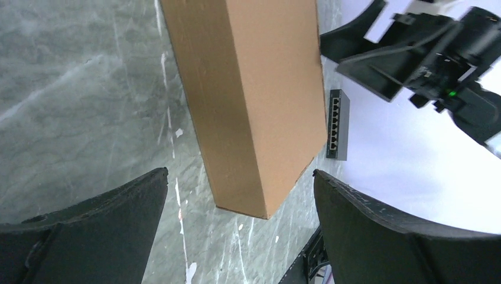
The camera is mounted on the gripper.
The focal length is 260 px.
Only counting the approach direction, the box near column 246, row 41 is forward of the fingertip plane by 94 mm.
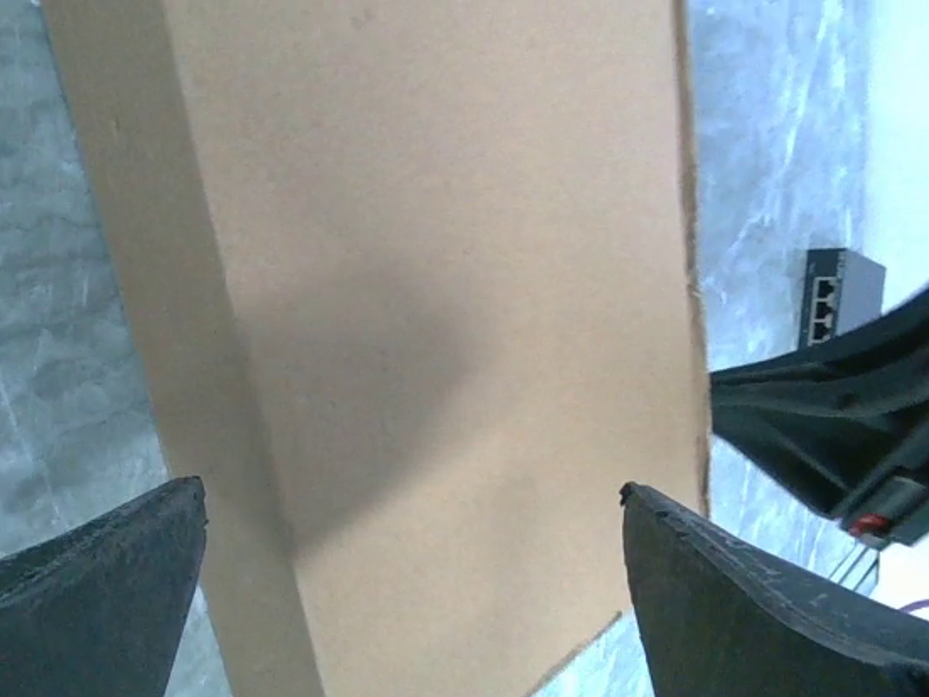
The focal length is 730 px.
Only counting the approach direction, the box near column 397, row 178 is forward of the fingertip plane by 67 mm.
